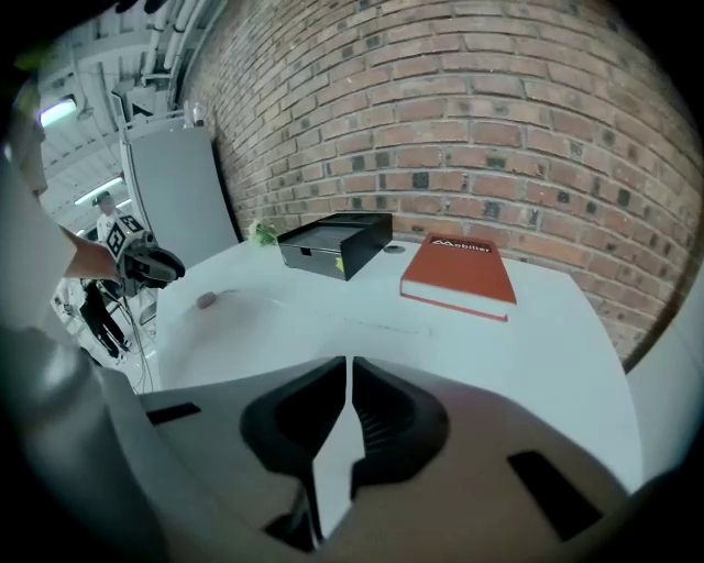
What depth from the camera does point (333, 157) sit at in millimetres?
454

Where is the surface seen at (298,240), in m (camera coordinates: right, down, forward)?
(-0.133, -0.097, 0.401)

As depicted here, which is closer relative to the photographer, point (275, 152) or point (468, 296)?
point (468, 296)

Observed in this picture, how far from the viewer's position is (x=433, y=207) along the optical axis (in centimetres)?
38.3

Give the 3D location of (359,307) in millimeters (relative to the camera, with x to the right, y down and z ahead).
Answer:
(12, 46, 259)

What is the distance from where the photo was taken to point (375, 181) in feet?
1.415

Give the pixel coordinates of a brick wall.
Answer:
(463, 111)

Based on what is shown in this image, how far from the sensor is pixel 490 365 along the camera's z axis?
0.467 feet

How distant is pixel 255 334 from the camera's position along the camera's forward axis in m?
0.230

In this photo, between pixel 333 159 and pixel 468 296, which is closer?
pixel 468 296

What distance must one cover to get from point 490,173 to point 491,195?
0.050m

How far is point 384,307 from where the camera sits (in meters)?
0.252

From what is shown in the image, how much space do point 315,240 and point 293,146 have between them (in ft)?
1.441

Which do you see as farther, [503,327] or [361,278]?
[361,278]

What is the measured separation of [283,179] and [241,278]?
473 mm

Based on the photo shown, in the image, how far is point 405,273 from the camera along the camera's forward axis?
0.261m

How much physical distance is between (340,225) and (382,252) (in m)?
0.137

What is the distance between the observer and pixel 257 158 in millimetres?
628
